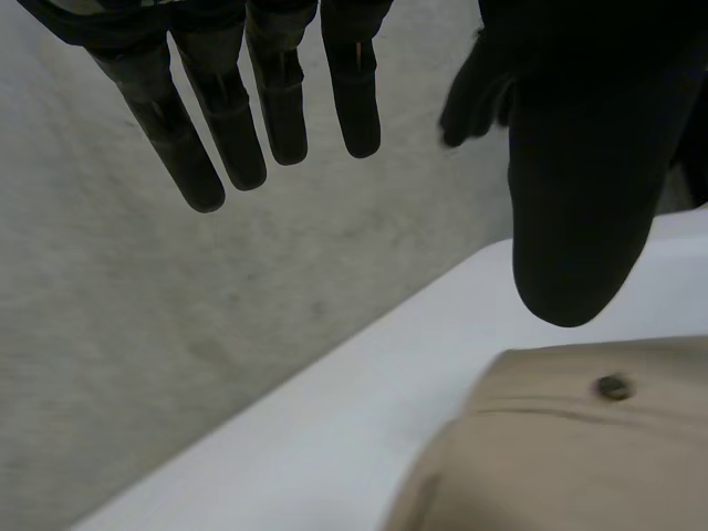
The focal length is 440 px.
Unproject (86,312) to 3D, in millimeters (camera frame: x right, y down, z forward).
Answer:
(-334, 54, 537)

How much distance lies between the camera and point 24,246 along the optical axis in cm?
50.7

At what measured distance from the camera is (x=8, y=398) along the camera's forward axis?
1.608 feet

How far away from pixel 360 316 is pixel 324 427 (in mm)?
281

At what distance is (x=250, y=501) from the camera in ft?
1.391

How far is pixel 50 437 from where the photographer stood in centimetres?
50.8

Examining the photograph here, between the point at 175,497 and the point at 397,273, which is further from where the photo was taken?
the point at 397,273

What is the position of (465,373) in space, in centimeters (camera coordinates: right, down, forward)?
(12.0, 11.4, 47.3)

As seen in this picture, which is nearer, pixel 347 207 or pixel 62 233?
pixel 62 233

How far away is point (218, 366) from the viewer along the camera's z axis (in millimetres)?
619

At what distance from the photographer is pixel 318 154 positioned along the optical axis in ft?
2.404

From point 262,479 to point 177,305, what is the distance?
267 millimetres

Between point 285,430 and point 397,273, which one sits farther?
point 397,273

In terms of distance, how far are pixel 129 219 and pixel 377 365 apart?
0.382 meters

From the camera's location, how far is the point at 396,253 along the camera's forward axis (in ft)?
2.656

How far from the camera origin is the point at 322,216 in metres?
0.729

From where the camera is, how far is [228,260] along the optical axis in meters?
0.637

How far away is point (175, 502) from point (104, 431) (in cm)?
14.2

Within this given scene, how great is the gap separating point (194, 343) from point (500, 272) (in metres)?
0.494

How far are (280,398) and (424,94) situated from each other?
648mm

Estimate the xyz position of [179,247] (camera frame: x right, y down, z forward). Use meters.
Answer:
(-0.244, -0.031, 0.602)
